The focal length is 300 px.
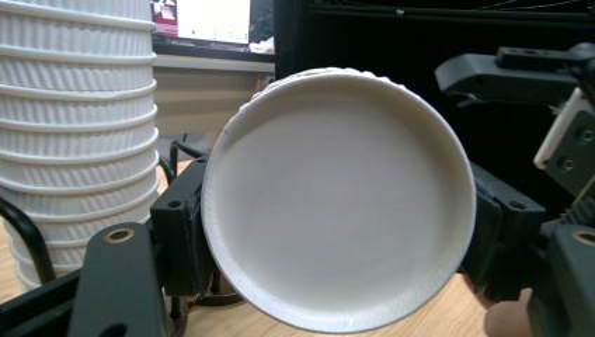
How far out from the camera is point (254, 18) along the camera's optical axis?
2.028 m

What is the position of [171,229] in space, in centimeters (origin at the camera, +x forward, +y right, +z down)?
(7.5, -3.1, 1.5)

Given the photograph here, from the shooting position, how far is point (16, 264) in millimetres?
167

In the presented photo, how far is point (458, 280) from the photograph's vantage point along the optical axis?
339 mm

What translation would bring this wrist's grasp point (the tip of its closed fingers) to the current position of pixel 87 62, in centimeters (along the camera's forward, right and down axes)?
(1.6, -9.9, -5.2)

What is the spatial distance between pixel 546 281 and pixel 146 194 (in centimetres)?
18.0

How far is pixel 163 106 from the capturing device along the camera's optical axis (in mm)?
1516

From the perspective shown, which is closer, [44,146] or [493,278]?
[493,278]

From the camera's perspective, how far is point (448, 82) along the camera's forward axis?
106mm

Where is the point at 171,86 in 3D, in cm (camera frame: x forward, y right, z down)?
(150.7, -61.7, -40.5)

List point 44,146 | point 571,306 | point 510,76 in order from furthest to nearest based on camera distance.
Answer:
point 44,146, point 510,76, point 571,306

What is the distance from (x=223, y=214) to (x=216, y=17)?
2063mm

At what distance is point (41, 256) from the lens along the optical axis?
14.3cm

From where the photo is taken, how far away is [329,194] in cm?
8.4

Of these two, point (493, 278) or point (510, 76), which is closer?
point (493, 278)

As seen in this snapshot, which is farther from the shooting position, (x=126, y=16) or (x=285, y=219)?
(x=126, y=16)

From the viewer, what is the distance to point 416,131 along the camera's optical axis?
0.080 meters

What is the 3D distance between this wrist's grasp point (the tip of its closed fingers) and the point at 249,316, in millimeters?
191

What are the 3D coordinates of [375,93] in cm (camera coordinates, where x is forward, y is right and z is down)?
(7.7, 2.0, -1.9)

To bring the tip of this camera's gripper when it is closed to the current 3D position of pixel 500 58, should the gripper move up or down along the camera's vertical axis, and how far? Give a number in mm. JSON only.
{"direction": "up", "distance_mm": 44}

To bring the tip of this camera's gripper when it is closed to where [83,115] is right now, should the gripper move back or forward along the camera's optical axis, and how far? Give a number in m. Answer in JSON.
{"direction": "forward", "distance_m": 0.023}

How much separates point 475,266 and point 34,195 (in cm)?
18.3

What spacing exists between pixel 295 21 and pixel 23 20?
1.428 metres

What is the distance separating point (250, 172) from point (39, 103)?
110 mm

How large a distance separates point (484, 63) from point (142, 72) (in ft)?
0.500

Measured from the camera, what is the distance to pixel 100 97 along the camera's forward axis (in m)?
0.136

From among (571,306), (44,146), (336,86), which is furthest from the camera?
(44,146)
